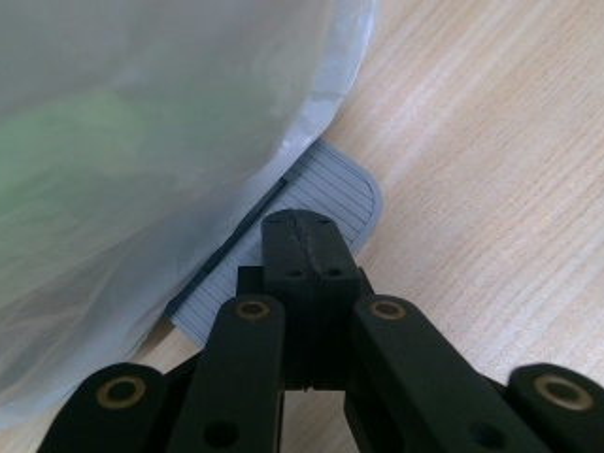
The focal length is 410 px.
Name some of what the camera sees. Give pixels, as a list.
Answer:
- bag (80, 189)

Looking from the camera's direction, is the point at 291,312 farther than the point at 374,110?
No

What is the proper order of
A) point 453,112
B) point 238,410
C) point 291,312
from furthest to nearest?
point 453,112 → point 291,312 → point 238,410

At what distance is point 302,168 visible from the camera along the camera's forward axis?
11.5 centimetres

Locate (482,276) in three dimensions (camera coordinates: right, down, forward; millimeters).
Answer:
(48, 13, 115)

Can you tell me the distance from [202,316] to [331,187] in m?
0.05

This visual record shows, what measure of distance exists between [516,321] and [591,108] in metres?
0.07

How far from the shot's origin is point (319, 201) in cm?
11.6

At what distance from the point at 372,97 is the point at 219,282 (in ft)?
0.27

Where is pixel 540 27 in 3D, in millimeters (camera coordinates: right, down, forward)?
(77, -65, 140)

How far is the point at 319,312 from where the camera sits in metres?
0.07

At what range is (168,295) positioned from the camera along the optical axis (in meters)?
0.10

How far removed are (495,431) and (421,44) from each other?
133mm

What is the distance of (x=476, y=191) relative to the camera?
12.4 cm

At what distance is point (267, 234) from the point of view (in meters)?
0.09

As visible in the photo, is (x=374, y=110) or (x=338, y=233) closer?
(x=338, y=233)

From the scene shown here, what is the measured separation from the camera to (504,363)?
0.11 metres

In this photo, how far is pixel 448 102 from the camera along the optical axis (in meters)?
0.14
